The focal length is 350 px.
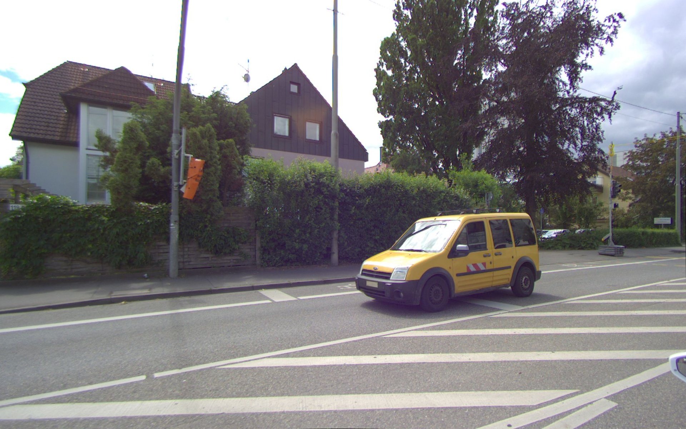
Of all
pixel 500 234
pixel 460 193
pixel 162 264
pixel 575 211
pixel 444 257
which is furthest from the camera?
pixel 575 211

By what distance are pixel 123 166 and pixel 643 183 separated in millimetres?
41709

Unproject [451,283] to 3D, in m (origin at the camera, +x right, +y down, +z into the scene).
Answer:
(1.95, 1.17, 6.51)

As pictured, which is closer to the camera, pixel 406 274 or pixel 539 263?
pixel 406 274

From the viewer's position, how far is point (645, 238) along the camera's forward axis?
83.8ft

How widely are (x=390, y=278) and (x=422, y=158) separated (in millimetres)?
26800

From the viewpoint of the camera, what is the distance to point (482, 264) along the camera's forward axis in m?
6.97

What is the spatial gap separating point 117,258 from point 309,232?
5.56 metres

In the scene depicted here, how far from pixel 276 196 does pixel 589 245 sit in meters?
22.2

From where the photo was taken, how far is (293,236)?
463 inches

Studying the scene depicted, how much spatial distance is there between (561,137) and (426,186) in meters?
16.0

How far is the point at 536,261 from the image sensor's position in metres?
8.13

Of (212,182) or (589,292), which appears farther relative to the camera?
(212,182)

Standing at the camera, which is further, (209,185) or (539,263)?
(209,185)

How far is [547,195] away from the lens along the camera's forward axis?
2634 cm

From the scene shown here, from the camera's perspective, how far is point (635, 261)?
14.4 meters

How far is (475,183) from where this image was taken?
18.0 meters

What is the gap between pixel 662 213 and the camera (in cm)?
3468

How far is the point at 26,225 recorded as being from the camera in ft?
28.5

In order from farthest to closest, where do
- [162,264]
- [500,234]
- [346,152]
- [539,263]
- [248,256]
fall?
[346,152]
[248,256]
[162,264]
[539,263]
[500,234]

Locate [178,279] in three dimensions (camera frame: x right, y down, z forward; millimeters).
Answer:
(-4305, 1534, 9069)

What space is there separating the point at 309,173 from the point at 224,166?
2.76m

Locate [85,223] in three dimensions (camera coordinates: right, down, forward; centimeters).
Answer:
(-682, 15, 923)
